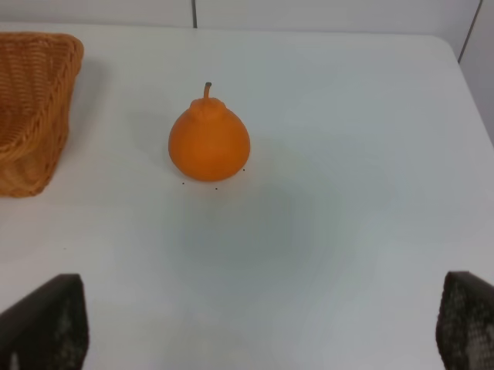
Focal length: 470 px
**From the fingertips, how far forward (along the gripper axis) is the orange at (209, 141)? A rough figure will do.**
0.34 meters

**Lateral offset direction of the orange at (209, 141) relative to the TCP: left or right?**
Left

